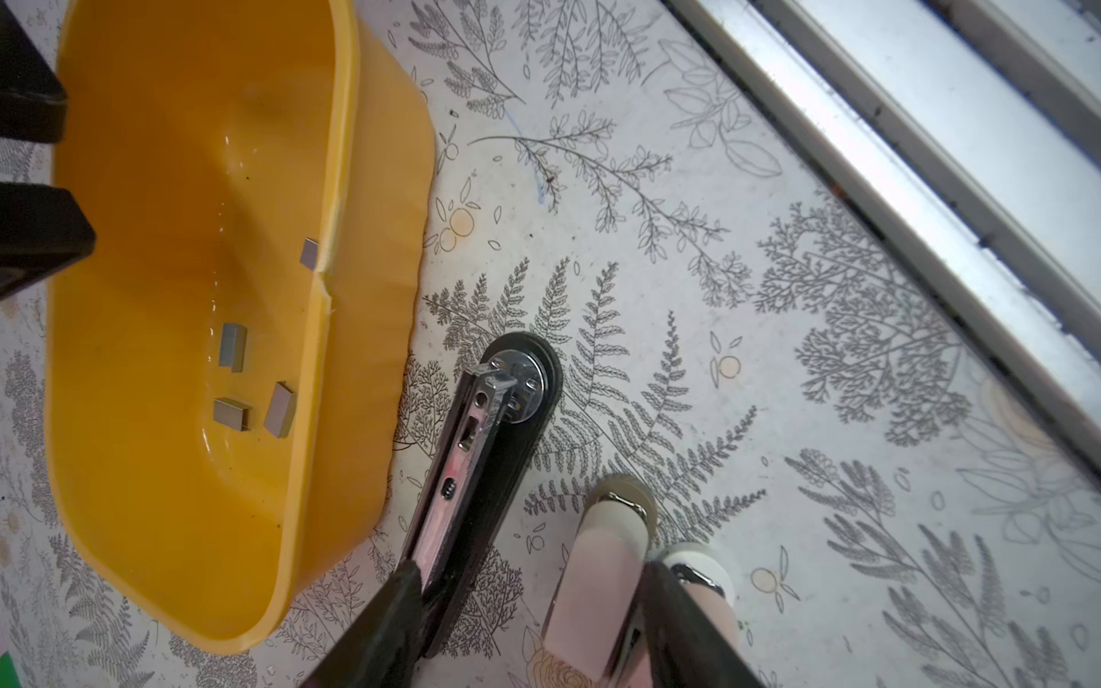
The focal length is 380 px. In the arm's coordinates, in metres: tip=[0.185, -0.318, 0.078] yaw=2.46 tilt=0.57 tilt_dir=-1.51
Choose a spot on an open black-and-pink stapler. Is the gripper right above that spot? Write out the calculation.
Open black-and-pink stapler: at (476, 440)
Where the gripper would land: (595, 485)
Offset right in the image ~ -0.038 m
Offset up in the image ~ 0.020 m
Image right, in the arm's axes = (cos(yaw), sin(yaw)) = (cos(2.46), sin(2.46)) = (-0.777, 0.630)
Image up, in the arm's axes = (-sin(yaw), cos(yaw)) = (-0.630, -0.777)
Move = offset right * image right + offset up * image up = -0.038 * (-0.777, 0.630) + 0.020 * (-0.630, -0.777) = (0.017, -0.039) m
Goal = tip + move = (0.185, -0.318) + (0.017, -0.039) = (0.202, -0.357) m
Length of the move = sqrt(0.017**2 + (-0.039)**2) = 0.043 m
Lined up (within 0.02 m)? 0.043 >= 0.02, so no
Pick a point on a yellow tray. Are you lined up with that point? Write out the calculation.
Yellow tray: at (376, 208)
Where the gripper would land: (595, 485)
Offset right in the image ~ -0.071 m
Offset up in the image ~ 0.100 m
Image right, in the arm's axes = (cos(yaw), sin(yaw)) = (cos(2.46), sin(2.46)) = (-0.777, 0.630)
Image up, in the arm's axes = (-sin(yaw), cos(yaw)) = (-0.630, -0.777)
Move = offset right * image right + offset up * image up = -0.071 * (-0.777, 0.630) + 0.100 * (-0.630, -0.777) = (-0.008, -0.122) m
Goal = tip + move = (0.185, -0.318) + (-0.008, -0.122) = (0.177, -0.440) m
Length of the move = sqrt((-0.008)**2 + (-0.122)**2) = 0.122 m
Lined up (within 0.02 m)? 0.122 >= 0.02, so no
